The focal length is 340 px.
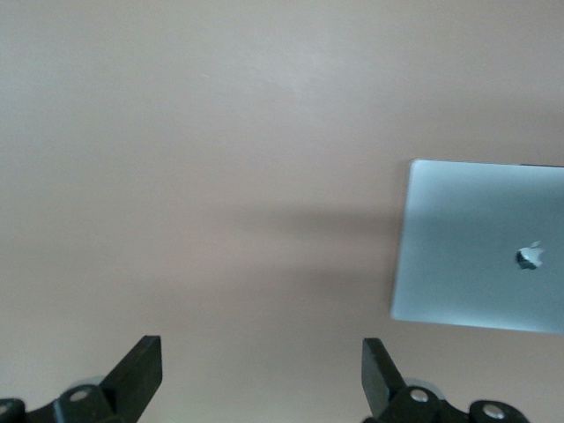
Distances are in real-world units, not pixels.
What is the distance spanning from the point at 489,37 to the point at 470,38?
20mm

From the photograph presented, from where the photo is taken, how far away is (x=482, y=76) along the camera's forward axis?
14.84 inches

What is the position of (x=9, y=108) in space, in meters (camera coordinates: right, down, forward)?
(-0.355, -0.137, 0.436)

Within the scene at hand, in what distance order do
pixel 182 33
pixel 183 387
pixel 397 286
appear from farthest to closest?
1. pixel 183 387
2. pixel 397 286
3. pixel 182 33

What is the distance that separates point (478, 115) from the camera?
1.269 ft

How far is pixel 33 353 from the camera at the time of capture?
0.522 metres

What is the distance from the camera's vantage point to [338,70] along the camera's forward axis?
15.33 inches

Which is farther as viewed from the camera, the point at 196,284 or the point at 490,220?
the point at 196,284

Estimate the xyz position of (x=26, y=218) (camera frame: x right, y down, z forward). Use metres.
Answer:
(-0.358, 0.005, 0.470)

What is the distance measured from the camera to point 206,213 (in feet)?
1.455

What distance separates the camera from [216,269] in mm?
460

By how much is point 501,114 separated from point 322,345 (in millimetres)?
364

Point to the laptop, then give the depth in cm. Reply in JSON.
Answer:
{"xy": [479, 246], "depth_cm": 41.5}

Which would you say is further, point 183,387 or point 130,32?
point 183,387

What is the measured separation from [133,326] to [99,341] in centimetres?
6.4

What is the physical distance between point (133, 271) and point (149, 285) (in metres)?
0.028

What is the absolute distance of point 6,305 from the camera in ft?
1.659

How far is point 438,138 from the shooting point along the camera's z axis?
15.62 inches
